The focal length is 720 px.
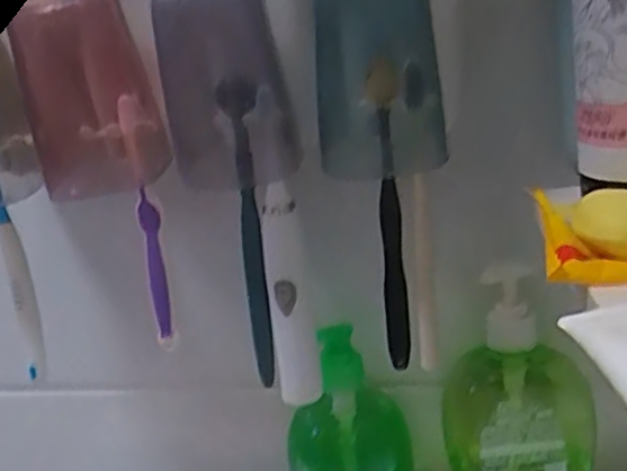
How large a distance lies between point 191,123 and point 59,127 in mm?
73

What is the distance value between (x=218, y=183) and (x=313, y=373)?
0.415ft

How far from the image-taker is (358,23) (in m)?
0.368

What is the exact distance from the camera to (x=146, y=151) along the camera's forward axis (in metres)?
0.395

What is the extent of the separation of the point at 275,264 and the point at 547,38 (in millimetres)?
198

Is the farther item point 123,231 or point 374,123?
point 123,231

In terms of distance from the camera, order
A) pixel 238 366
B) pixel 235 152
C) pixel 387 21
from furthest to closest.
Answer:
pixel 238 366 > pixel 235 152 > pixel 387 21

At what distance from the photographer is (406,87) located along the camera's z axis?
369 mm

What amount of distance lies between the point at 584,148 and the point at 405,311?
0.458 feet

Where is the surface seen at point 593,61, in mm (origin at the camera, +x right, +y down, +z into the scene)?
(119, -74, 310)

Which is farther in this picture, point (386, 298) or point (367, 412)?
point (367, 412)

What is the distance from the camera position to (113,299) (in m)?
0.548

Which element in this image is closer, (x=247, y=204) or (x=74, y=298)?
(x=247, y=204)

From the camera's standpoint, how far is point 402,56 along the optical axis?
0.366 metres

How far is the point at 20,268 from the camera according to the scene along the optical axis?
44.8 cm

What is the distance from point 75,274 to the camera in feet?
1.790

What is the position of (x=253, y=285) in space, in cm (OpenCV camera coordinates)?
(-3.6, 3.0, 43.2)

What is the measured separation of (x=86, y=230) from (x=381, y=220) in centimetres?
24.2

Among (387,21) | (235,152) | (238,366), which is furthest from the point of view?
(238,366)

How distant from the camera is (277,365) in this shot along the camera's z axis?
43.9cm

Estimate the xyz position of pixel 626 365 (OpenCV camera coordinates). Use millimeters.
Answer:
(83, 35, 194)

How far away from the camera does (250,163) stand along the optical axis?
40.0 centimetres

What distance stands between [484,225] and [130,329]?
27.9 centimetres
